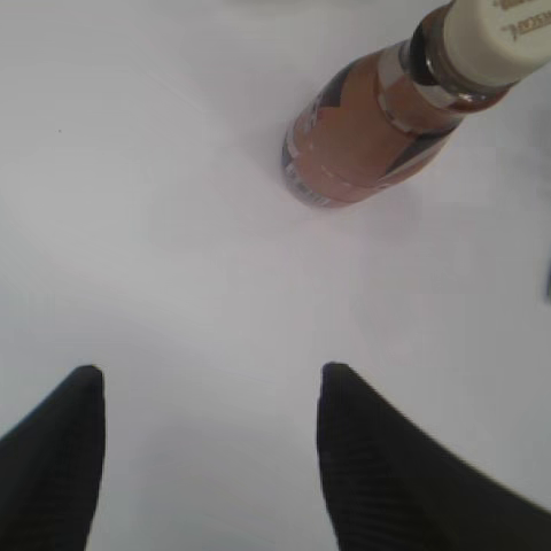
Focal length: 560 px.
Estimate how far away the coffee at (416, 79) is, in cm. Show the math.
Physical size ≈ 3.9 cm
Edge pixels: (389, 47), (456, 128)
Size in pixels = √((456 − 389)² + (128 − 47)²) = 105 px
Depth = focal length × physical size ÷ size in pixels = 560 × 3.9 ÷ 105 = 20.8 cm
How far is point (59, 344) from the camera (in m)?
0.287
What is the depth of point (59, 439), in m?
0.088
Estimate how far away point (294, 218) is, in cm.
31.2
